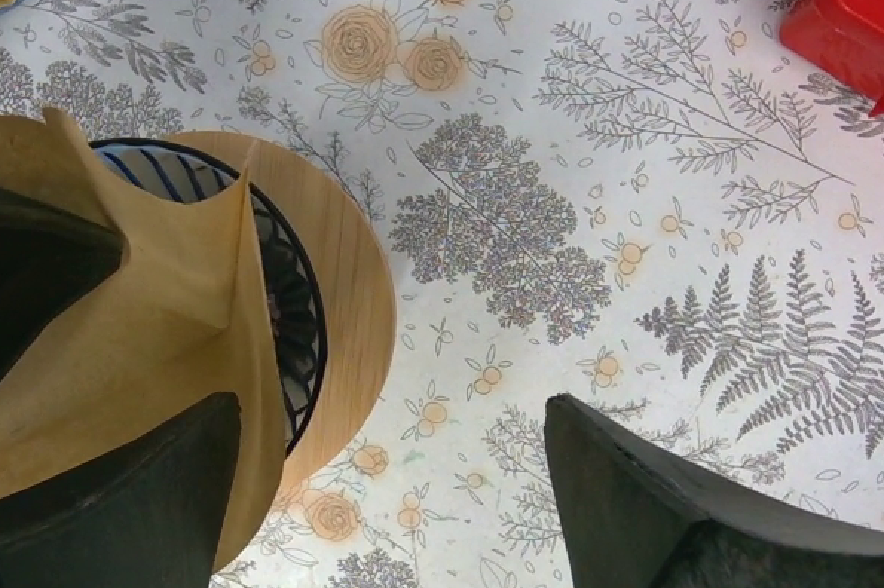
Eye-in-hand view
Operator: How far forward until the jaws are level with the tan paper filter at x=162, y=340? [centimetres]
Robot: Still 1.9 centimetres.
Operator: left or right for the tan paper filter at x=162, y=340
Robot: For the tan paper filter at x=162, y=340, it's left.
